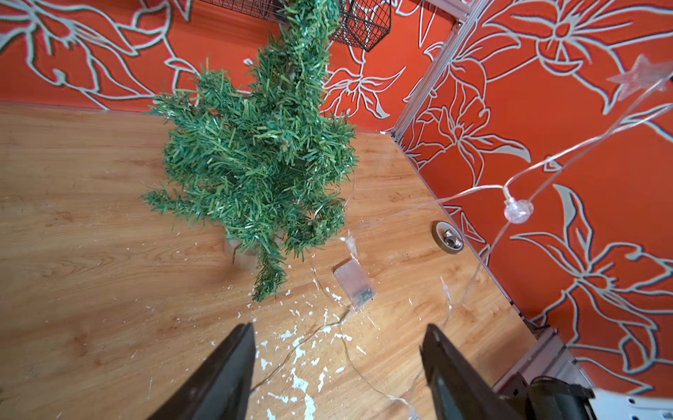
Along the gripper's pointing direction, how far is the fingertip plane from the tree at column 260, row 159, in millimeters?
154 mm

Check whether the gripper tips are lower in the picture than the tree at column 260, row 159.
yes

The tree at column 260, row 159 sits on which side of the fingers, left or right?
left

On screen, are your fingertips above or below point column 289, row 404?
above

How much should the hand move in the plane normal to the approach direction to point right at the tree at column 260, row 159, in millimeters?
left by 75 mm, up by 22 mm

